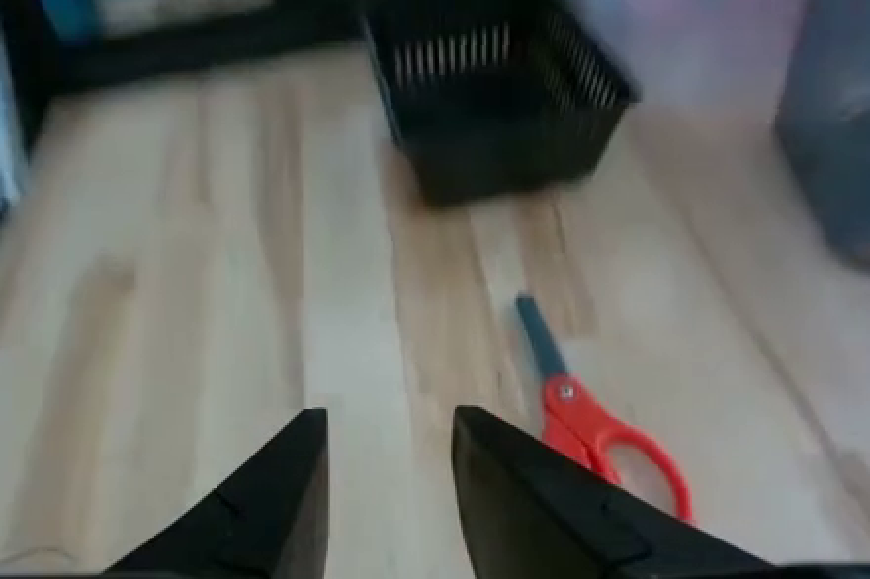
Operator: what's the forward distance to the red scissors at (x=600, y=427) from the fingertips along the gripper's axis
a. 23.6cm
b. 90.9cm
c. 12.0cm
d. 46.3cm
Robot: c
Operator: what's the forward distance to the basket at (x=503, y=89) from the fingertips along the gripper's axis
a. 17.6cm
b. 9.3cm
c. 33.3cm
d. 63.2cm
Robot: c
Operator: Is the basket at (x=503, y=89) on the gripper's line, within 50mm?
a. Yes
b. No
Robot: b
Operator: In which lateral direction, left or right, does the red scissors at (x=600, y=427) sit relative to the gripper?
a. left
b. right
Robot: b
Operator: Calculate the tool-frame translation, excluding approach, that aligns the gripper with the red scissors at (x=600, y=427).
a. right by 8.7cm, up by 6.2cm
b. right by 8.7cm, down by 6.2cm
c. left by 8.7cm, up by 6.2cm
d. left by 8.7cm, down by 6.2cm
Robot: b
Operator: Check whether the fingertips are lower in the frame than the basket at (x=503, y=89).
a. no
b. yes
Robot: b
